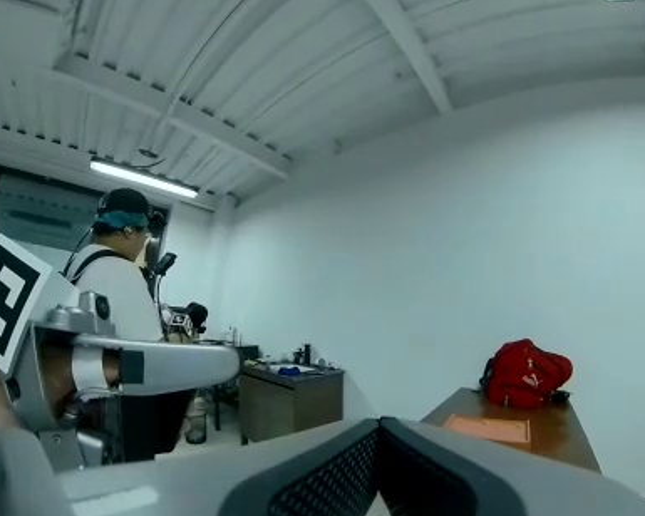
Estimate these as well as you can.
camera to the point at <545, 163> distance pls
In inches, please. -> Roughly 43 inches.
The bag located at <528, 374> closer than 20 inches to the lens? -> No.
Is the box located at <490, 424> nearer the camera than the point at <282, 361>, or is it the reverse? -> The box located at <490, 424>.
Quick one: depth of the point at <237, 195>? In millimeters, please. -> Roughly 3770 millimeters.
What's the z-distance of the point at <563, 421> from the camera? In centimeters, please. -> Roughly 50 centimeters.
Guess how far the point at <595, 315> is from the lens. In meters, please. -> Roughly 0.75 meters.
